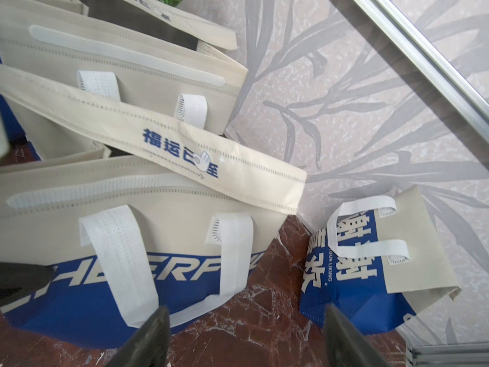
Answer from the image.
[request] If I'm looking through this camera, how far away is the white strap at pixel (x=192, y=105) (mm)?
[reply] about 225 millimetres
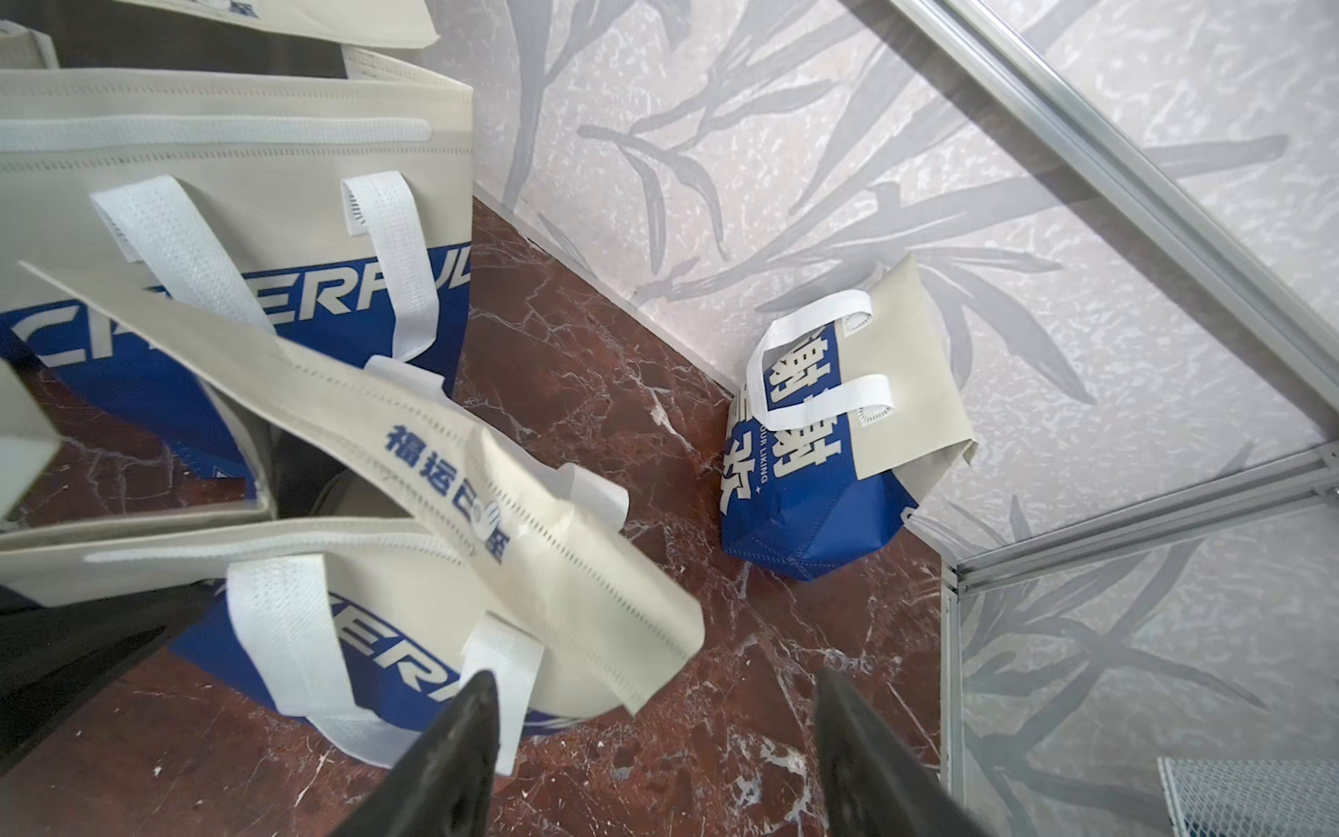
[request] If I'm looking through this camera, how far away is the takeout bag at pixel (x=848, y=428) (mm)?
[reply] about 380 millimetres
